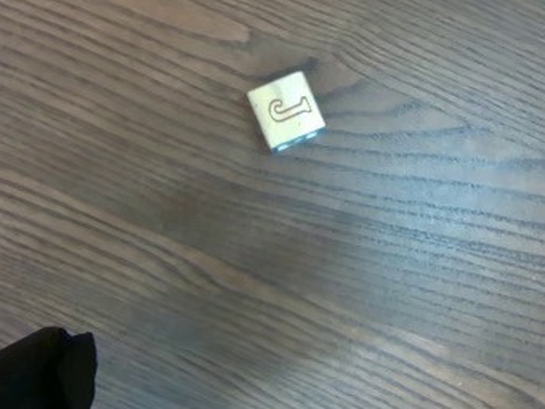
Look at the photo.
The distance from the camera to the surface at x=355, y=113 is 0.282 metres.
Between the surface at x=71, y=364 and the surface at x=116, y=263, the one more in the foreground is the surface at x=71, y=364.
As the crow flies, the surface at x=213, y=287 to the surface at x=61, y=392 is 0.194 metres.
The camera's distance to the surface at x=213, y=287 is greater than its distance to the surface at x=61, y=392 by 0.194 metres.
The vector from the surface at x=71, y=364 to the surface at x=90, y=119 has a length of 0.217 metres.
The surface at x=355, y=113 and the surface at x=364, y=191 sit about 0.044 metres from each other.
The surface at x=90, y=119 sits 0.291 metres from the camera.
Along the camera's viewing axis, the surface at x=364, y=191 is 0.282 metres out.
